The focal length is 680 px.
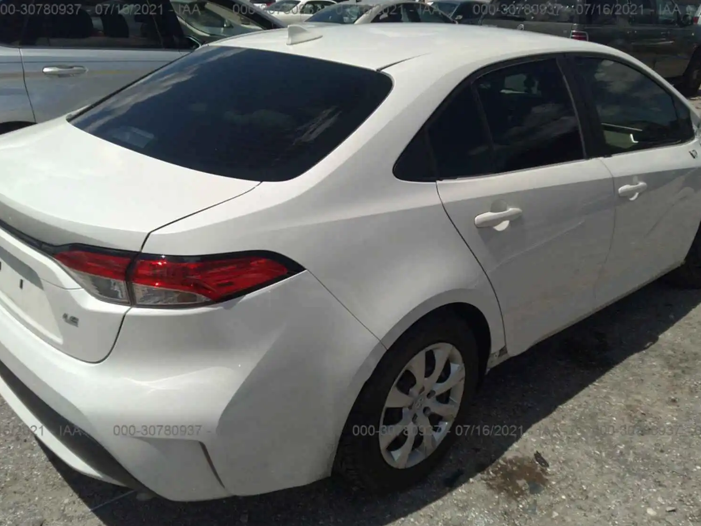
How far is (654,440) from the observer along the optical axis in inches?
120

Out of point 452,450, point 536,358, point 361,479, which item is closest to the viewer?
point 361,479

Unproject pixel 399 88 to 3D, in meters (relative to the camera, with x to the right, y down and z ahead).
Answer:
(0.18, -0.63, 2.46)

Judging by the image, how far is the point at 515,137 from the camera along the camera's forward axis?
2.80m

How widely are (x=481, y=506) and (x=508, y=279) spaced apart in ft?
2.89

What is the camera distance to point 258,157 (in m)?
2.25

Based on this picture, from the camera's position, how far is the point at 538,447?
2.96 meters

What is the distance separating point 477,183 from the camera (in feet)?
8.40

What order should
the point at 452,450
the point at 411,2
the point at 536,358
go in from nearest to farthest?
the point at 452,450
the point at 536,358
the point at 411,2

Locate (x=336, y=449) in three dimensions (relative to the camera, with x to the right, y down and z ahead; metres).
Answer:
(-0.05, 0.62, 2.28)

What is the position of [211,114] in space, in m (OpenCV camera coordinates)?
(-0.52, -0.56, 2.55)

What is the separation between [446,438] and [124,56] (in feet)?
12.3

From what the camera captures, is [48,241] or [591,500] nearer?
[48,241]

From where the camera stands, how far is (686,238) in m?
3.97

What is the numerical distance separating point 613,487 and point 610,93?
1868 millimetres

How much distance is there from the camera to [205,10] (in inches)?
227

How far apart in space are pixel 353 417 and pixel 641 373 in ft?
6.45

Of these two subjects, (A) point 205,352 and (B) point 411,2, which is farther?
(B) point 411,2

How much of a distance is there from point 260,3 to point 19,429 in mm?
21424

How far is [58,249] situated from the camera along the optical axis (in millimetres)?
2016

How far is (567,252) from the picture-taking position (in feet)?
9.80

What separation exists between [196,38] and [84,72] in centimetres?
108

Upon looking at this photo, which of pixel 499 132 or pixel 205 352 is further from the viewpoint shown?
pixel 499 132
